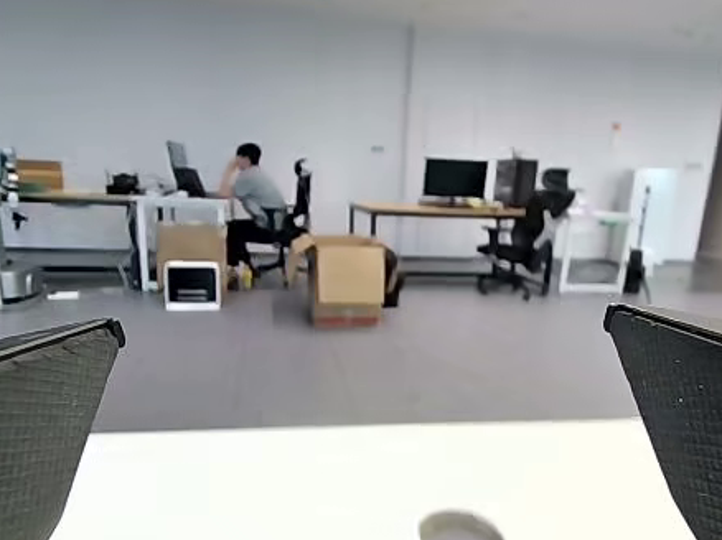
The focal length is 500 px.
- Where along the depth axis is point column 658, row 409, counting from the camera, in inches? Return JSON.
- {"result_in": 3.4}
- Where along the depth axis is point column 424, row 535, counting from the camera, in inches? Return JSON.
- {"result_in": 13.7}
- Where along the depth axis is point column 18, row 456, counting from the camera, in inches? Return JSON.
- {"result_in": 2.5}
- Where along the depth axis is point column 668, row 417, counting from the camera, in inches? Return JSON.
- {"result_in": 3.3}
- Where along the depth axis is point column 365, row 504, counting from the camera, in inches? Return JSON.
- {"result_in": 14.7}
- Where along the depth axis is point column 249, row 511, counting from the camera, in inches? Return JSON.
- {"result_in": 14.0}
